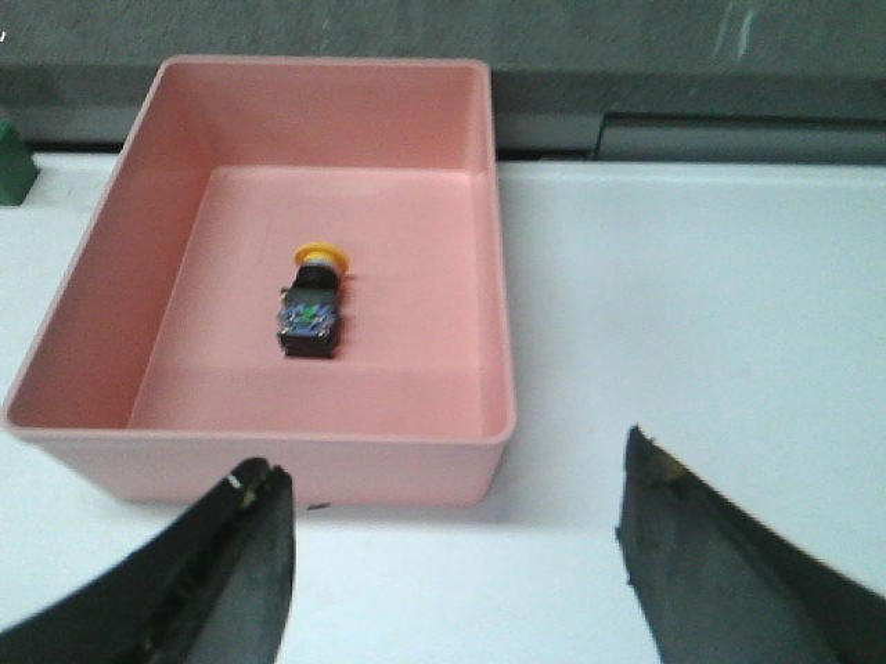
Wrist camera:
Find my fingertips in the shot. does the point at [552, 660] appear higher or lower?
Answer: The point at [552, 660] is lower in the shot.
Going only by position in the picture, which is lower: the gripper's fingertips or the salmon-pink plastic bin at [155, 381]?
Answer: The gripper's fingertips are lower in the picture.
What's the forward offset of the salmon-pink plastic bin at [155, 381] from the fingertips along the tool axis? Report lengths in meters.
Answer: About 0.302 m.
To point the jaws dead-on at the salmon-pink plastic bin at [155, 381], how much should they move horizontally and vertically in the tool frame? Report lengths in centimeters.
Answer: It's 18.9 cm to the left and 12.5 cm down in the gripper's frame.
